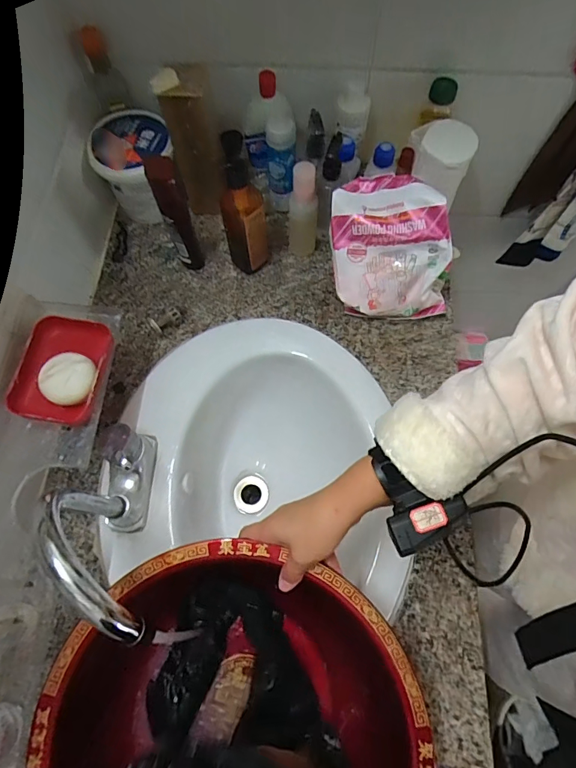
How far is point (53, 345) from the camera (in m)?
0.530
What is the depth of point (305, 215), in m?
0.675
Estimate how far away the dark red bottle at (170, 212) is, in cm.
66.6
